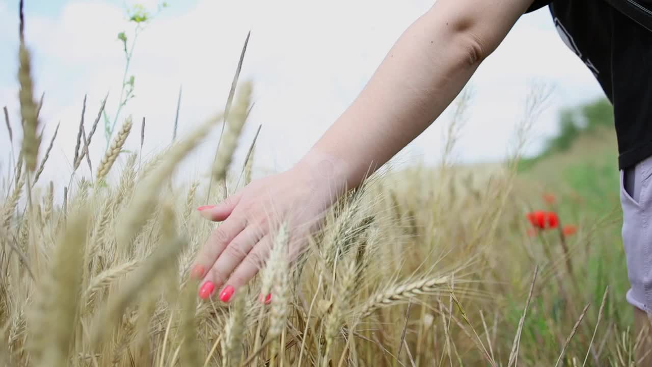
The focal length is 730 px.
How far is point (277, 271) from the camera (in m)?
0.569
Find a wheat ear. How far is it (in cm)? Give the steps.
Pixel: (63, 292)
Opposite edges: (51, 365), (76, 211)
Span in pixels = √((76 - 51)² + (365 - 211)²) = 156 px
Real span ≈ 9.0 cm
Depth = focal length × real span / span in pixels = 730 × 9.0 / 156 = 42.1 cm
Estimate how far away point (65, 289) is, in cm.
41.9
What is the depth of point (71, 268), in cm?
41.8
